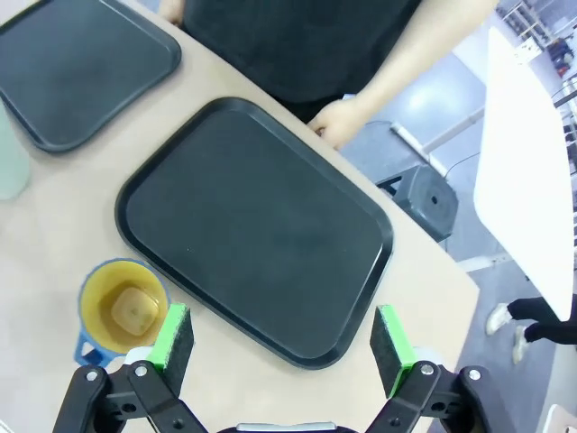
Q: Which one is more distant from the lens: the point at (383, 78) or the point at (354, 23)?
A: the point at (383, 78)
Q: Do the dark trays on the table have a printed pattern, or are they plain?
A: Plain, with no printed pattern
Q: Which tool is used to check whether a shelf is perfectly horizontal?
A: A spirit level
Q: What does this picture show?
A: A gripper with green-padded fingers is above a pale table holding two dark trays and a blue cup with a yellow inside, while a person in a dark top stands at the table's edge.
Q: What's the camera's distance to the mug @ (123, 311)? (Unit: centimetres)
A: 32.2 cm
